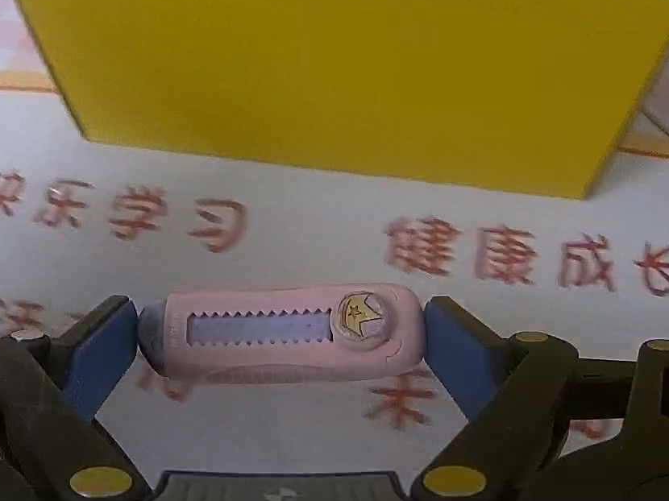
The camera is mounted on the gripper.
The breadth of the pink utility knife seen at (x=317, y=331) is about 2.2 centimetres.
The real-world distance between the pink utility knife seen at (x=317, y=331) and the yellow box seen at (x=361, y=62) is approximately 10.8 centimetres.
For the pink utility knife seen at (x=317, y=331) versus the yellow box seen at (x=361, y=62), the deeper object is the yellow box.
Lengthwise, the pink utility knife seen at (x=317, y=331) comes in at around 6.7 centimetres.
